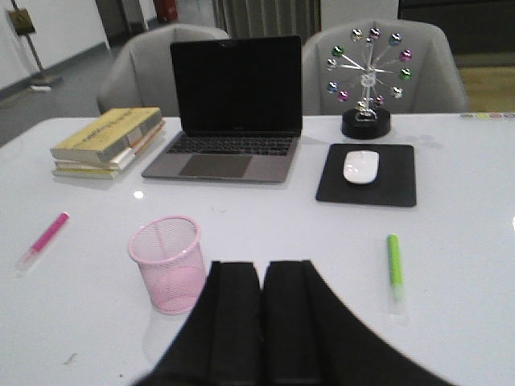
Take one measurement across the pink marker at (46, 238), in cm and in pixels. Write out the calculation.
Physical span ≈ 12.4 cm
Endpoints: (19, 270), (67, 214)
Span in pixels = √((67 - 19)² + (270 - 214)²) = 74 px
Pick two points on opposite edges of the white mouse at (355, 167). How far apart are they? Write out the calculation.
Physical span ≈ 5.8 cm
Endpoints: (344, 167), (377, 167)
Span in pixels = 377 - 344 = 33 px
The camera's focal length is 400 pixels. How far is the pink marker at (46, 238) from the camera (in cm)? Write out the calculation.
Distance = focal length · physical span / span in pixels = 400 · 12.4 / 74 = 67.0 cm
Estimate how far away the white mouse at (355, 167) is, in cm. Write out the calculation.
Distance = focal length · physical span / span in pixels = 400 · 5.8 / 33 = 70.3 cm
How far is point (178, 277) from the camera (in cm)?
48.4
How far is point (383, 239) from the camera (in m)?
0.587
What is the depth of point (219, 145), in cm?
87.5
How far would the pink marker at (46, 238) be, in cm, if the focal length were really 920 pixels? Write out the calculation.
Distance = focal length · physical span / span in pixels = 920 · 12.4 / 74 = 154.2 cm
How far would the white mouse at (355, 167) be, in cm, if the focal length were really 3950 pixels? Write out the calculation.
Distance = focal length · physical span / span in pixels = 3950 · 5.8 / 33 = 694.2 cm
